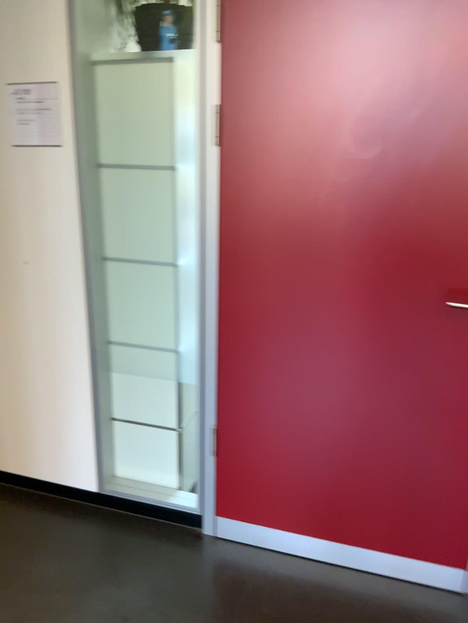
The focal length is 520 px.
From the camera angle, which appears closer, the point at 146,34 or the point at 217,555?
the point at 146,34

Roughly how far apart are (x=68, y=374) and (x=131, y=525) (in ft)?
2.21

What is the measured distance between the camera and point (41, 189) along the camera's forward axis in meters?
1.94

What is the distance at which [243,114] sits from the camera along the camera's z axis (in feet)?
5.39

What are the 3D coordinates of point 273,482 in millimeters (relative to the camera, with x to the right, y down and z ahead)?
(150, 667, 1963)

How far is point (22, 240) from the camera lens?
2016 millimetres

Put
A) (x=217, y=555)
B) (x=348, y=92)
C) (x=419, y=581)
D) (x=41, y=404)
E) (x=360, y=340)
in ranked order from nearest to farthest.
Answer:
(x=348, y=92) → (x=360, y=340) → (x=419, y=581) → (x=217, y=555) → (x=41, y=404)

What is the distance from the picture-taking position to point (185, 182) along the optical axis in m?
1.84

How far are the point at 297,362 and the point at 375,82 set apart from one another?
0.91 metres

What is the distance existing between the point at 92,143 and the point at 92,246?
38 centimetres

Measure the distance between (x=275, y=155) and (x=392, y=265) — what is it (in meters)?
0.50

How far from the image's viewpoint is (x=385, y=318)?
1672 millimetres

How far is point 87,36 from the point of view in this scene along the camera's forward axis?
185 centimetres

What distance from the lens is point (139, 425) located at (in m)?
2.21

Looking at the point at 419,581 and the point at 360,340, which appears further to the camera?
the point at 419,581

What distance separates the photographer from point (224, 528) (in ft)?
6.78

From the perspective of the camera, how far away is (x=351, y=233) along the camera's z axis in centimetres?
164

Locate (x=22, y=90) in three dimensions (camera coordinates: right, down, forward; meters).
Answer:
(-0.75, -0.76, 1.85)

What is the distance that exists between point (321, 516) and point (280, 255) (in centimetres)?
99

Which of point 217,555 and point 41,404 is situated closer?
point 217,555

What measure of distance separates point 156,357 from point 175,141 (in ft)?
2.77

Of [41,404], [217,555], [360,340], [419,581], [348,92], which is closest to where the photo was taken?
[348,92]

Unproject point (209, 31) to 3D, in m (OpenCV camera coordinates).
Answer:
(-0.07, -0.84, 1.61)
